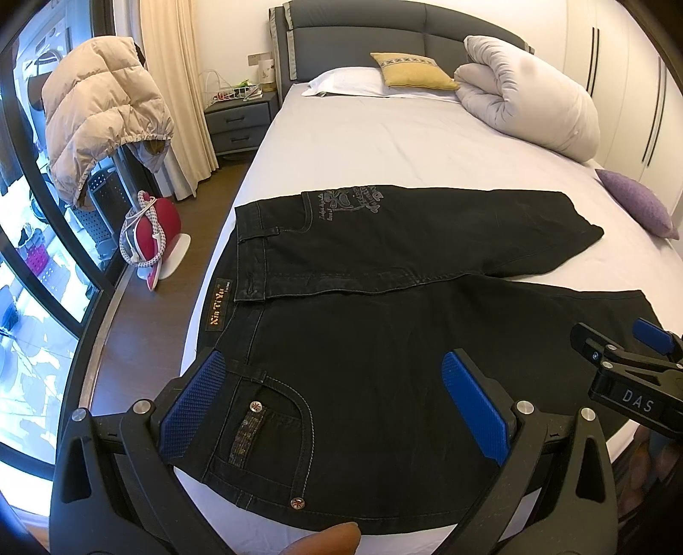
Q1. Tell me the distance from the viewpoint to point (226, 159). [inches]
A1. ~61.8 inches

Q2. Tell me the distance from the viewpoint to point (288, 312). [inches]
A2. ~10.2 inches

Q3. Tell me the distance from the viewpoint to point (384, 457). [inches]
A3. ~6.6 inches

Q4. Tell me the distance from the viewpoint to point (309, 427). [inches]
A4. ~7.2 inches

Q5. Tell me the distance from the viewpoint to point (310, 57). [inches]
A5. ~49.1 inches

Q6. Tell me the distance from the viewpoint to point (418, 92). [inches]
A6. ~42.4 inches

